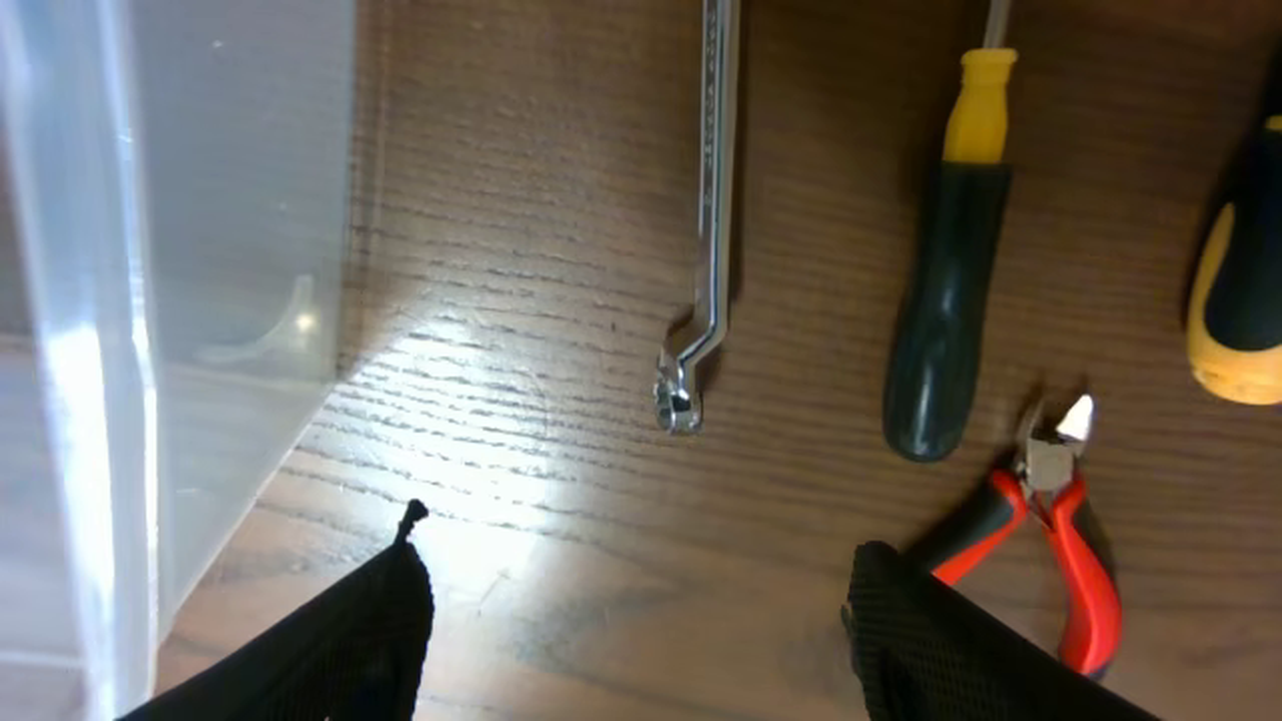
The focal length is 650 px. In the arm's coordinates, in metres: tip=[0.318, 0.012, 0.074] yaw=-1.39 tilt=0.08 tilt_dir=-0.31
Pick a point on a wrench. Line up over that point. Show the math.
Wrench: at (696, 339)
Where the gripper would land: (624, 370)
Gap right in the picture ≈ 0.018 m
Gap up in the picture ≈ 0.011 m
Picture right, in the arm's axes = (cos(yaw), sin(yaw)) = (cos(-1.39), sin(-1.39)) = (0.180, -0.984)
Picture up, in the arm's axes = (-sin(yaw), cos(yaw)) = (0.984, 0.180)
Move = gap right × picture right + gap up × picture up = 0.018 × (0.180, -0.984) + 0.011 × (0.984, 0.180) = (0.014, -0.016) m
Target = tip + move = (0.318, 0.012) + (0.014, -0.016) = (0.332, -0.004) m
Length of the move = √(0.014² + (-0.016)²) = 0.021 m
Lined up to begin with (within 0.02 m)? 0.021 ≥ 0.02, so no
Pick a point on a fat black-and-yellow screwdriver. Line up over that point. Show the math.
Fat black-and-yellow screwdriver: at (932, 371)
Where the gripper would land: (624, 370)
Gap right in the picture ≈ 0.076 m
Gap up in the picture ≈ 0.008 m
Picture right, in the arm's axes = (cos(yaw), sin(yaw)) = (cos(-1.39), sin(-1.39)) = (0.180, -0.984)
Picture up, in the arm's axes = (-sin(yaw), cos(yaw)) = (0.984, 0.180)
Move = gap right × picture right + gap up × picture up = 0.076 × (0.180, -0.984) + 0.008 × (0.984, 0.180) = (0.022, -0.073) m
Target = tip + move = (0.318, 0.012) + (0.022, -0.073) = (0.340, -0.061) m
Length of the move = √(0.022² + (-0.073)²) = 0.076 m
Lined up to begin with (within 0.02 m)? 0.076 ≥ 0.02, so no
